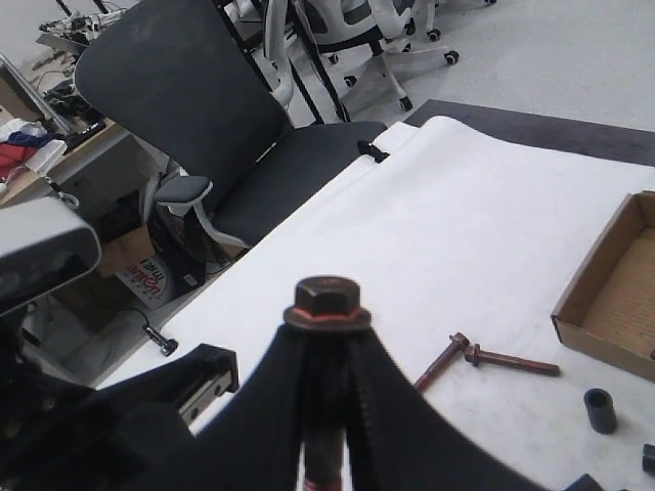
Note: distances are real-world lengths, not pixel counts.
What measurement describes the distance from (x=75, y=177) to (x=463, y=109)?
4.372 ft

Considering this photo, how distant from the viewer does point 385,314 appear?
1.753ft

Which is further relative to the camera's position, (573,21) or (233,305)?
(573,21)

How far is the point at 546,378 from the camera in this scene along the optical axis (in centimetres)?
40.9

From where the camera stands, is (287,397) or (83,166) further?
(83,166)

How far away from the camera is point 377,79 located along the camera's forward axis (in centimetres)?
271.3

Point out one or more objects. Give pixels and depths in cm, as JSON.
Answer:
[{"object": "copper bolt", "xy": [325, 305], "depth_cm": 10.6}, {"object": "sleeve", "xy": [601, 410], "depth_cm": 34.5}, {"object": "box", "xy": [614, 297], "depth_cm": 43.0}]

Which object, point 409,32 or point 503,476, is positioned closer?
point 503,476

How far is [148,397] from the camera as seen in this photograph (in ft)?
0.625

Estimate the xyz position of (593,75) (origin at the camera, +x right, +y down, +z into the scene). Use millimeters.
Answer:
(1002, -563, 1913)

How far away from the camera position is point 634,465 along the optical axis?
339 millimetres

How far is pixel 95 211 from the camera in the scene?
6.589 feet

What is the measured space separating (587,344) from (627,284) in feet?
0.262

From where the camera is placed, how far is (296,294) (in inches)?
4.44

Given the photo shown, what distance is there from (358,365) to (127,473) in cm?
10.8

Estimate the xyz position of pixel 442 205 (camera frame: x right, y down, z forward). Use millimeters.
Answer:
(142, -24, 621)

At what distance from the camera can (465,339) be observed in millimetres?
453

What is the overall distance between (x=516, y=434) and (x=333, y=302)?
1.143 ft
